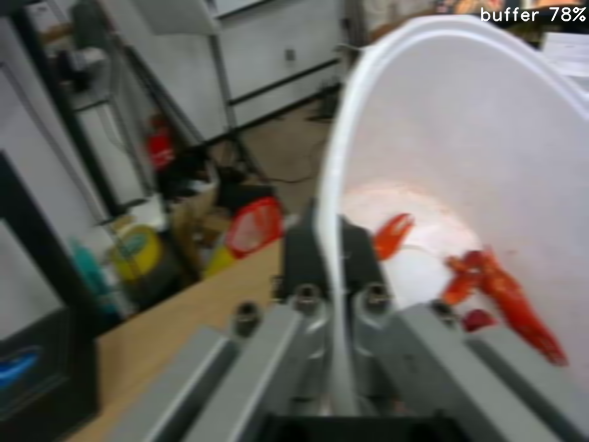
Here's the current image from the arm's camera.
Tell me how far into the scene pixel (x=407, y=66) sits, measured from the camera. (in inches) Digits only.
6.9
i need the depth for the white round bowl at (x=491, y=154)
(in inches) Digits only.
8.3
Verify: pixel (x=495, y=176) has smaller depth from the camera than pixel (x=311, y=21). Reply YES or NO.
YES
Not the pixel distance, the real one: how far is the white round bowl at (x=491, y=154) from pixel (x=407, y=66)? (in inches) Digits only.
3.5
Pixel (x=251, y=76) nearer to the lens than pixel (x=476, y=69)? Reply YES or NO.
NO
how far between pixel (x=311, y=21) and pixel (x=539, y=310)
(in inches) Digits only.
109.2
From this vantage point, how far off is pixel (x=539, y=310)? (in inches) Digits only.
8.0
